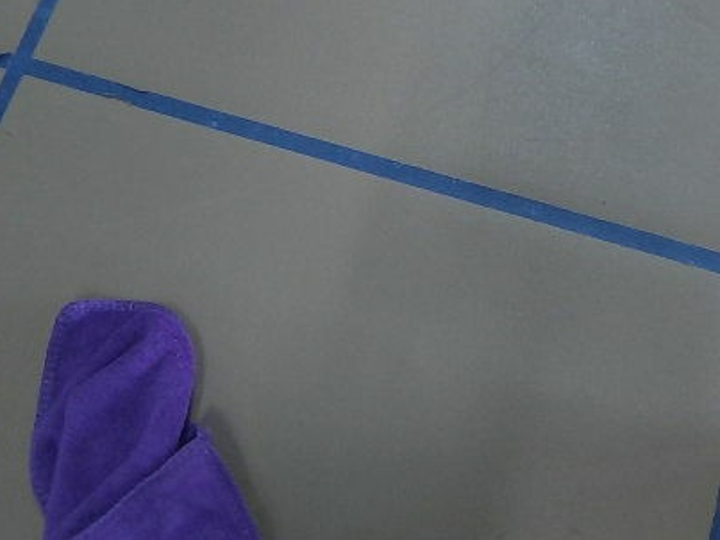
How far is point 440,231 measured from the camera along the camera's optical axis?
0.406 m

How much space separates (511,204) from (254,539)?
19.5 cm

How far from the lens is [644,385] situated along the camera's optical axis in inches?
14.92

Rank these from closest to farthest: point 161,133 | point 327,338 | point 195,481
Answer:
point 195,481 < point 327,338 < point 161,133

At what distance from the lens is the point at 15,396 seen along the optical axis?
1.371ft

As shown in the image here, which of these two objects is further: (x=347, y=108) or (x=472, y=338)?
(x=347, y=108)

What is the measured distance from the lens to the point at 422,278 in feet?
1.321

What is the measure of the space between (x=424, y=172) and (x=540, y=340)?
0.101 meters

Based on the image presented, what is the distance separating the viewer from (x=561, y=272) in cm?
39.4

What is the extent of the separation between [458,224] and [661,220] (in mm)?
100

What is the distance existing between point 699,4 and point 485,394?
0.232 metres

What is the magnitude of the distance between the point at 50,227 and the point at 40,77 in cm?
8.3

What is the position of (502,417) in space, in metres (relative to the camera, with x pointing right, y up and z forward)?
(0.067, -0.069, 0.385)

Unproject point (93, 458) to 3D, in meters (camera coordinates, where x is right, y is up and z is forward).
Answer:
(-0.118, -0.084, 0.386)

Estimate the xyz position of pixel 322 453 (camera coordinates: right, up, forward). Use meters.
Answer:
(-0.017, -0.085, 0.393)

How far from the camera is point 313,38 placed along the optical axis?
0.436 m

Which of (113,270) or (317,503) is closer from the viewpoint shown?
(317,503)

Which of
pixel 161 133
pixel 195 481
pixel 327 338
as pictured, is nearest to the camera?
pixel 195 481

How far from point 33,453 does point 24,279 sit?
0.280 feet

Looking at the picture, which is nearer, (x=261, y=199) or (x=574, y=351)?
(x=574, y=351)

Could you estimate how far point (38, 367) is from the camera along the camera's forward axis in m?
0.419

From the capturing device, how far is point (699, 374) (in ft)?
1.236

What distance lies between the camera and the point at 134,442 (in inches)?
15.23
